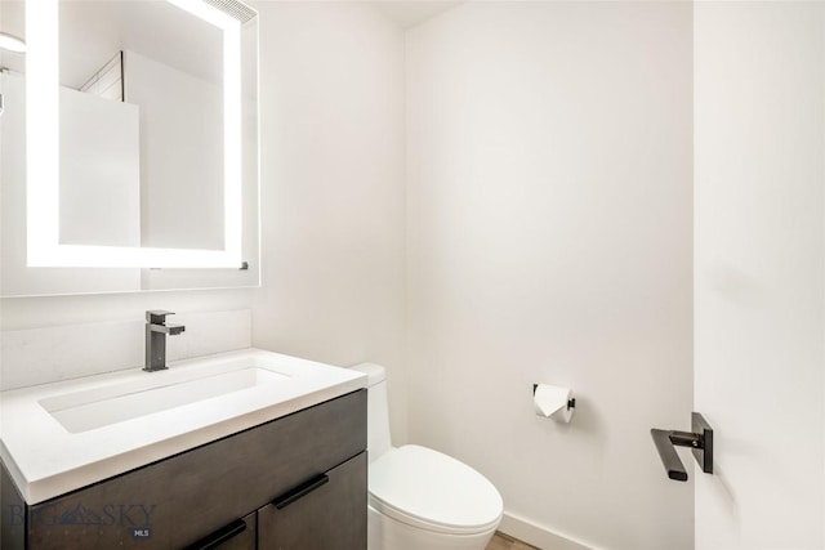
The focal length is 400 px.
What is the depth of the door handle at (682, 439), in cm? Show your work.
Opposite edges: (691, 416), (713, 472)
Real span ≈ 10.7 cm
Apparent span = √((713 - 691)² + (472 - 416)²) = 60 px
Depth = focal length · real span / apparent span = 400 · 10.7 / 60 = 71.3 cm
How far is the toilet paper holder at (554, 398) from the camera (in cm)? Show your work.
Opposite edges: (533, 400), (575, 400)
Real span ≈ 17.4 cm
Apparent span = 575 - 533 = 42 px
Depth = focal length · real span / apparent span = 400 · 17.4 / 42 = 165.7 cm
